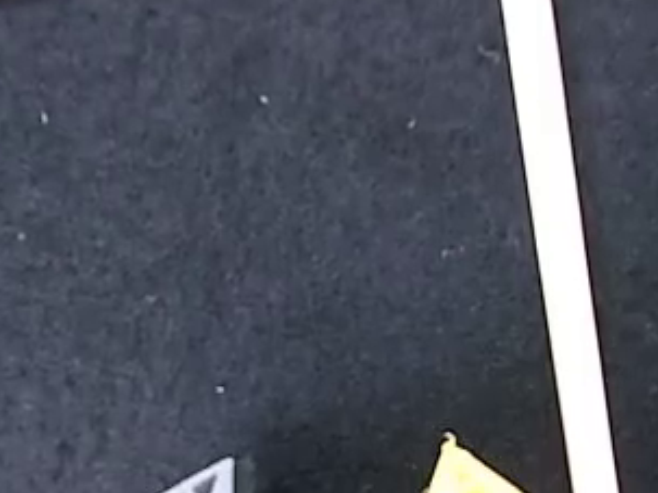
Camera-to-chopstick seen at 552,261 range? Answer in a sentence.
Seen from the camera, the chopstick seen at 552,261 lies at a depth of 0.122 metres.
Along the viewing direction, how far away is pixel 376,239? Answer in a sentence.
The distance from the camera to pixel 376,239 comes out to 0.124 metres.
From where this photo was taken, how far away is pixel 342,392? Answer in a sentence.
Along the camera's viewing axis, pixel 342,392 is 0.123 metres out.
How far does the chopstick seen at 552,261 sit from pixel 100,124? Answer in a sentence.
The estimated distance from the chopstick seen at 552,261 to pixel 100,124 is 0.058 metres.
need distance pixel 342,392 to pixel 376,239
Answer in a sentence.
The distance from pixel 342,392 to pixel 376,239 is 0.020 metres.
